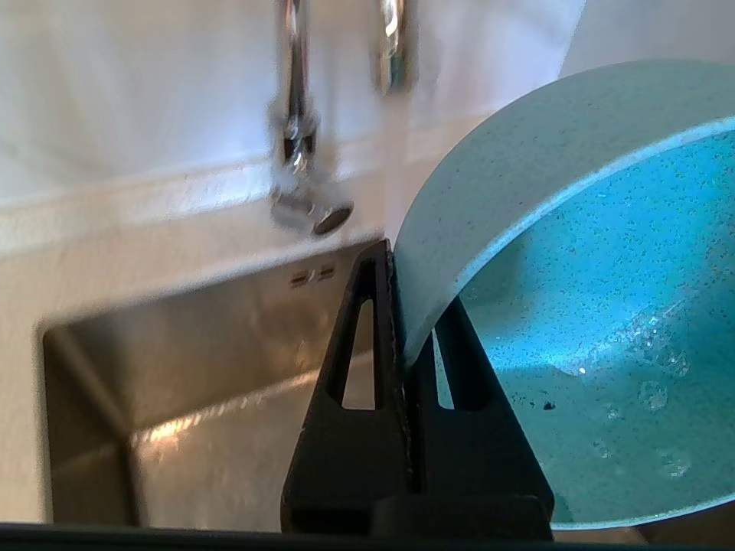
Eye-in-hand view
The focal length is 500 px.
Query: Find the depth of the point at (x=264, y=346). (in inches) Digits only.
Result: 22.7
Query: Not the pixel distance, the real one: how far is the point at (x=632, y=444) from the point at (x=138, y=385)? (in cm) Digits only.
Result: 49.7
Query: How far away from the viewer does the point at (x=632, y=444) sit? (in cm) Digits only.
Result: 15.2
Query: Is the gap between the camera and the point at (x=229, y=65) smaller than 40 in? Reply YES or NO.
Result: YES
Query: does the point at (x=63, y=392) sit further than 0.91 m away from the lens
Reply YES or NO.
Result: NO
